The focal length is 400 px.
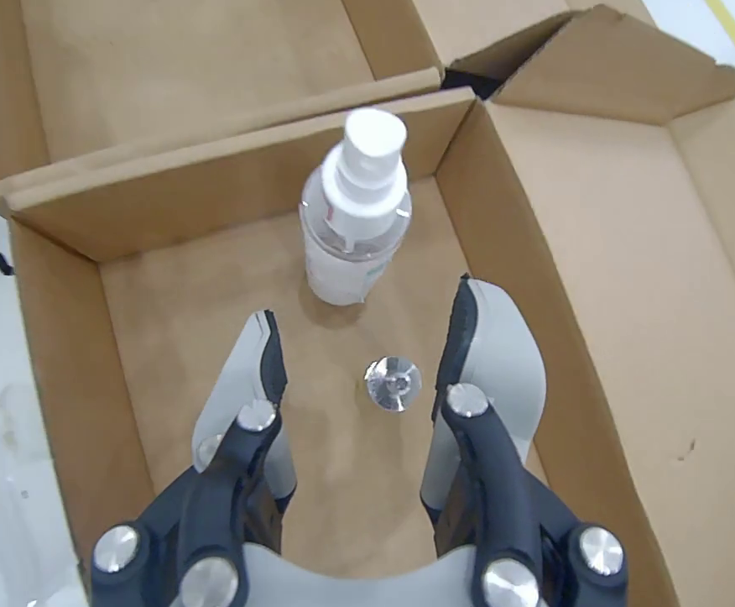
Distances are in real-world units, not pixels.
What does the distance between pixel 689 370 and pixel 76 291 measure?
12.48 inches

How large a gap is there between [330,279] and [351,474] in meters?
0.109

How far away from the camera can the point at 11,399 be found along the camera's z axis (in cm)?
13.4

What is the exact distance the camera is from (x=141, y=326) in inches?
8.53

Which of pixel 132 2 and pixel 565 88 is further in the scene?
pixel 132 2

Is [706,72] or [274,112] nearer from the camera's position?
[274,112]

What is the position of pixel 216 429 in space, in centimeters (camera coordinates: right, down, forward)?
(-3.5, 2.9, 9.2)

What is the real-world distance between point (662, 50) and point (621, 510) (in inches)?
9.54

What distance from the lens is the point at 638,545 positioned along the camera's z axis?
16.8 cm

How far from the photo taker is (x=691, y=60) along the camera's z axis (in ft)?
0.741

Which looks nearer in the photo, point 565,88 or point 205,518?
point 205,518

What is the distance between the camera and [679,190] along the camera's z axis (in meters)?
0.267

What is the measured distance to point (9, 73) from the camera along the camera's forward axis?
21.1 centimetres

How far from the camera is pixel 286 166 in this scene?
195 mm

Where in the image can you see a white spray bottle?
[354,220]

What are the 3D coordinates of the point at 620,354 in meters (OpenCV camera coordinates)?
(0.117, 0.024, 0.180)

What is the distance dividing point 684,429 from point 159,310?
0.280 meters

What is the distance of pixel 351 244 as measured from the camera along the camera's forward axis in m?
0.137
